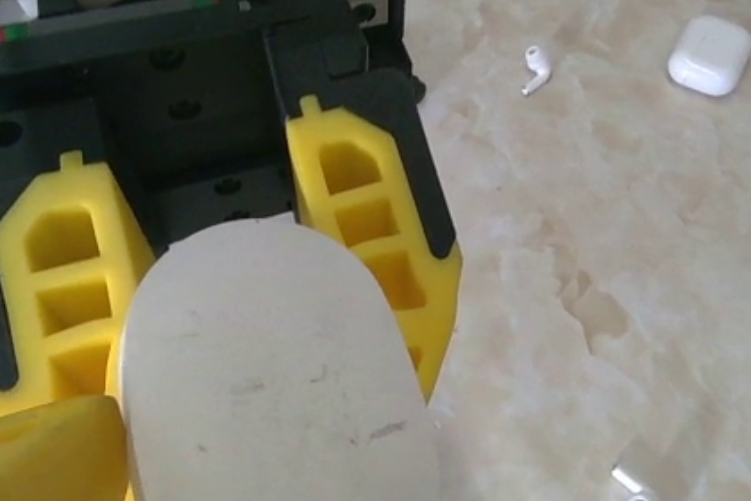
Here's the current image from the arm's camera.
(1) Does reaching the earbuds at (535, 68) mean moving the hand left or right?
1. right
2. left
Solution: 1
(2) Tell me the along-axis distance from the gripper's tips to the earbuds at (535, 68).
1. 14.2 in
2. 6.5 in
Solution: 1
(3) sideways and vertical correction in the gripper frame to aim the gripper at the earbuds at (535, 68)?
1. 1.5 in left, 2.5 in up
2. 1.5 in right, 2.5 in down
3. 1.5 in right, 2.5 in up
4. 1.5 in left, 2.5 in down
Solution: 2
